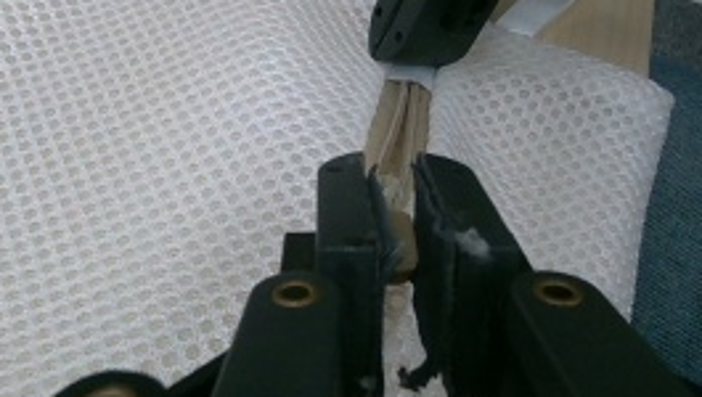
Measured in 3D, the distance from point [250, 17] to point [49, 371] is 0.10 m.
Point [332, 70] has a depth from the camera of 0.16 m.
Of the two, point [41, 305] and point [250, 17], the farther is point [250, 17].
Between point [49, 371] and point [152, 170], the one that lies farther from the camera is point [152, 170].
